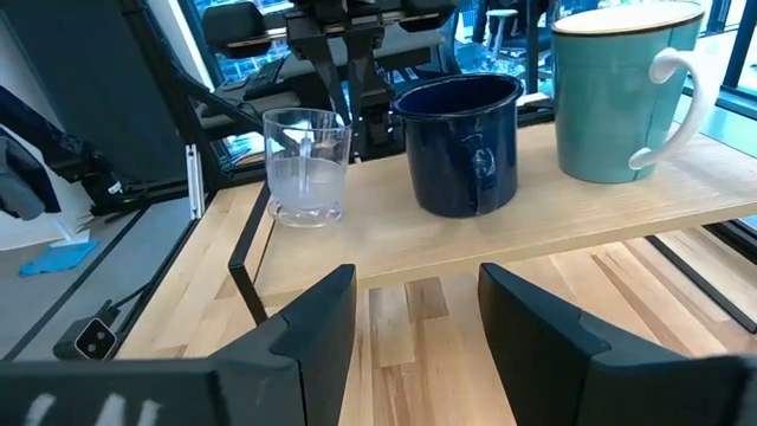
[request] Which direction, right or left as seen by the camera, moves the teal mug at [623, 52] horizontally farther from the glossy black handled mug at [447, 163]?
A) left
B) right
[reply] B) right
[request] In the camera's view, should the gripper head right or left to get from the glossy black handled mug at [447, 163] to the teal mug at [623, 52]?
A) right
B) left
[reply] A) right
